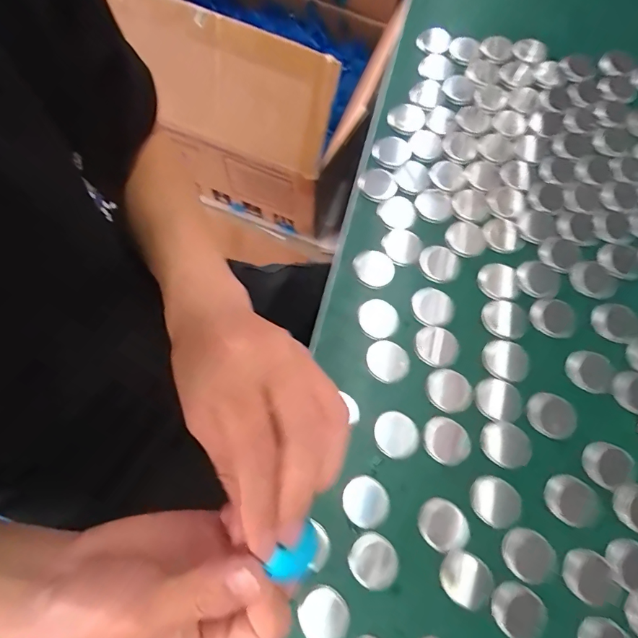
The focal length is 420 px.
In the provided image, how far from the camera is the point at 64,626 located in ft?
0.64

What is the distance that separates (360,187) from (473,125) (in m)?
0.12

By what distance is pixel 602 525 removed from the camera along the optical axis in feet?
0.94

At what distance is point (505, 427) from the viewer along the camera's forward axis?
12.03 inches

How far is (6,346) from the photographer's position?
304 mm

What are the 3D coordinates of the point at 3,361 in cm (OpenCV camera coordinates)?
(-23.0, 3.1, 30.3)

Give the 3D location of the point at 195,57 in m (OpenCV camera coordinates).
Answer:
(-0.166, -0.353, 0.564)

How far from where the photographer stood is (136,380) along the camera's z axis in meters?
0.33

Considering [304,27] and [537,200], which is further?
[304,27]

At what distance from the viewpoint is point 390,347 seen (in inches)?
12.56

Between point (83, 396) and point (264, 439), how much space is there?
221 millimetres

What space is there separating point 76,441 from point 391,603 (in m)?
0.25

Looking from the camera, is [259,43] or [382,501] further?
[259,43]

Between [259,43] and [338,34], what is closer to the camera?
[259,43]

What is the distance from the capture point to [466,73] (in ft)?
1.30

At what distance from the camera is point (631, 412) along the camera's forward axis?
0.31 meters

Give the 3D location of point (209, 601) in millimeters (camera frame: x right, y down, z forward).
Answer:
(-45, 116, 172)

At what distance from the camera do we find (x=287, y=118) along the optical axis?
22.21 inches

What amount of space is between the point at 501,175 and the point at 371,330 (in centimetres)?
18.3

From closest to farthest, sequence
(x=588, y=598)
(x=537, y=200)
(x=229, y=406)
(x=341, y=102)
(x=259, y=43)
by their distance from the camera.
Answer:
(x=229, y=406) → (x=588, y=598) → (x=537, y=200) → (x=259, y=43) → (x=341, y=102)

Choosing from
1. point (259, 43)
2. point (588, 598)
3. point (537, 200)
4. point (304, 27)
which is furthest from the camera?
point (304, 27)

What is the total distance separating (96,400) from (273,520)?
0.22m

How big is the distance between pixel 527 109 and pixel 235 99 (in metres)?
0.39
